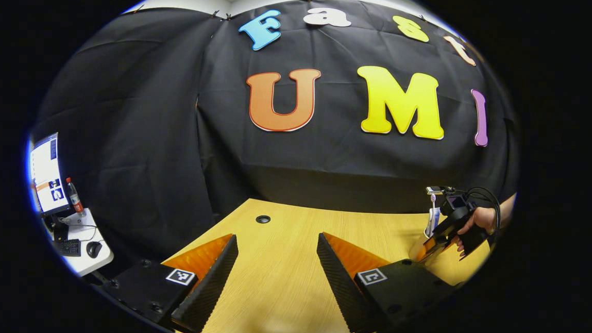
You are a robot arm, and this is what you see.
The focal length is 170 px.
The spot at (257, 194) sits 28 inches from the camera.
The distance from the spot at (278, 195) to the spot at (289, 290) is 18 inches.
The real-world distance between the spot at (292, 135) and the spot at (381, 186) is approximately 16 inches.
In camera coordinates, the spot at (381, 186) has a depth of 23 inches.
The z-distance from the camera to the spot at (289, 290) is 10 inches.
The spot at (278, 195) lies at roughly 27 inches from the camera.
